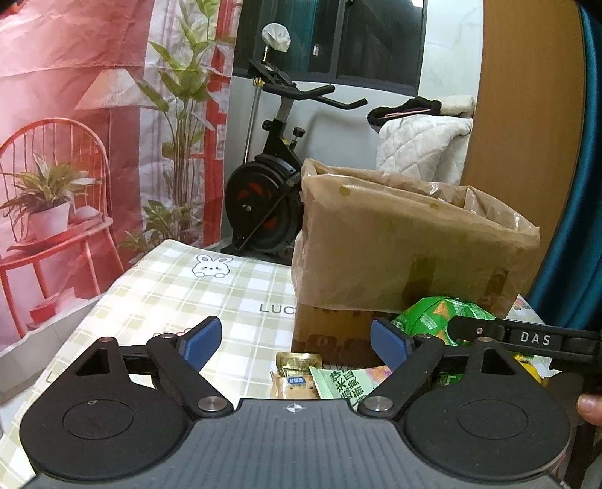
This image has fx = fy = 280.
**Less than 1000 mm between the lens and the red printed backdrop located at (75, 151)? (yes/no)
(Use "skip" if it's out of view.)**
yes

**Distance of point (434, 299) from the lens in mm? A rough figure will do.**
255

**Give a pixel on a checked tablecloth, and its distance along the optical axis in mm. (Use "skip" if it's out of view.)**
(180, 286), 449 mm

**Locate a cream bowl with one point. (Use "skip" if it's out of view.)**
skip

**Find the exercise bike. Give the pixel, then the depth in mm. (Use "skip" if it's out of view.)**
(271, 195), 1282 mm

**Which is farther away in this picture, point (365, 122) or point (220, 365)?**
point (365, 122)

